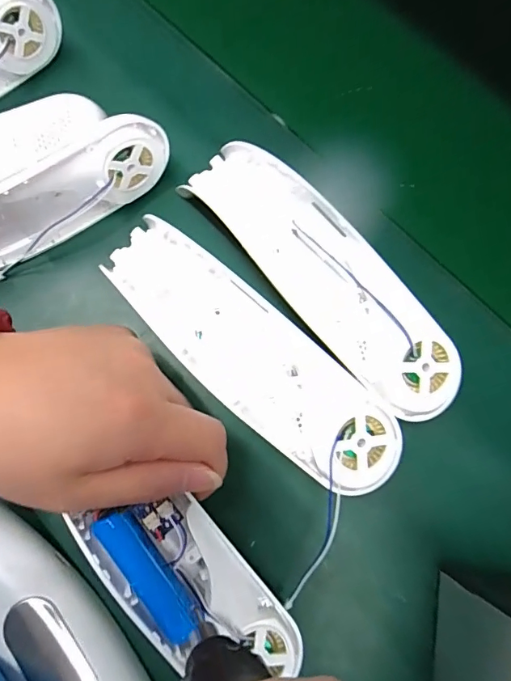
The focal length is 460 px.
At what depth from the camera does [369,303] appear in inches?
9.93

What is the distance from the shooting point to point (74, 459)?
0.572ft

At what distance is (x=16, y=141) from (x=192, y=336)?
6.59 inches

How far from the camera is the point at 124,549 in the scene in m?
0.208

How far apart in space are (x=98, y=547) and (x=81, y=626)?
60 mm

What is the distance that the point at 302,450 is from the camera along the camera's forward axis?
235mm

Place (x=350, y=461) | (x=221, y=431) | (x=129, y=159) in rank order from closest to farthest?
(x=221, y=431), (x=350, y=461), (x=129, y=159)

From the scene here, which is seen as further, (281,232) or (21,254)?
(21,254)

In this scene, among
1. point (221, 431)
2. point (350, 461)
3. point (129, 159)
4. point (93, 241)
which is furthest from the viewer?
point (93, 241)

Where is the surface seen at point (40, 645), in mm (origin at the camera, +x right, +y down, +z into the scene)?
(-102, 144, 219)

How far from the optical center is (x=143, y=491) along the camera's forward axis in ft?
0.644

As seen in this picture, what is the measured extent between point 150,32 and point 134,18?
0.072 feet

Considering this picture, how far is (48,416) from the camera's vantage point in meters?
0.178

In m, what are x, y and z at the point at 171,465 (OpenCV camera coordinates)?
(-0.036, 0.053, 0.197)

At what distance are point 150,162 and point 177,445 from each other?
17.2cm

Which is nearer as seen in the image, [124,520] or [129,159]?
[124,520]

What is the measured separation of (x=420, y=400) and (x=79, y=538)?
0.179m

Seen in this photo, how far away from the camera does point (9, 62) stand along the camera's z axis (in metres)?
0.295

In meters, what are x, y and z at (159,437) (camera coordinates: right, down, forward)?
(-0.039, 0.040, 0.189)

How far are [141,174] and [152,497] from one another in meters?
0.186

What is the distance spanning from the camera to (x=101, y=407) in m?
0.183

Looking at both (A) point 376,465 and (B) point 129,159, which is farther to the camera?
(B) point 129,159

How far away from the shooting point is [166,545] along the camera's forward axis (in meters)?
0.212
